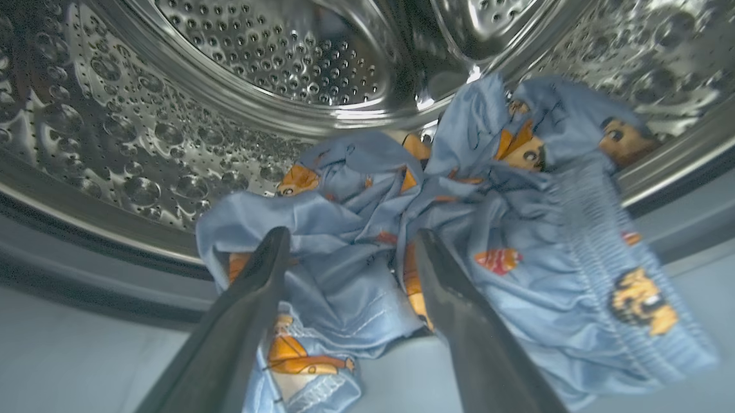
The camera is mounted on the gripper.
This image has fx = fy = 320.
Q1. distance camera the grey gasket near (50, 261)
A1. 13.6 centimeters.

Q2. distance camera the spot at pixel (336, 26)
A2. 35.0 centimeters.

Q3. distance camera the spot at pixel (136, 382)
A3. 13.6 centimeters.

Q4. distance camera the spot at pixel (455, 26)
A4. 32.3 centimeters.

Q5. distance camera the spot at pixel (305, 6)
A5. 35.0 centimeters.

